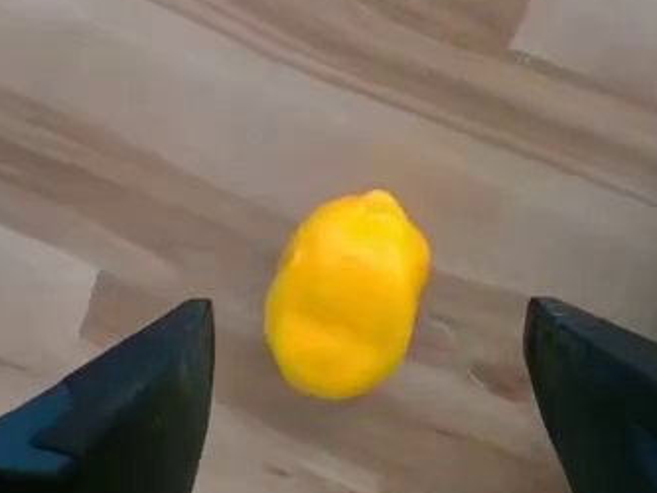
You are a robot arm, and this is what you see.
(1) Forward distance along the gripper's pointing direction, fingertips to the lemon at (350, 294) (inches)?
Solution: about 2.9 in
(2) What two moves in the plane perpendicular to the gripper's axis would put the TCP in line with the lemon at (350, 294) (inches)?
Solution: left by 0.1 in, down by 1.3 in
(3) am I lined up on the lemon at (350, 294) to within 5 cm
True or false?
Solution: true
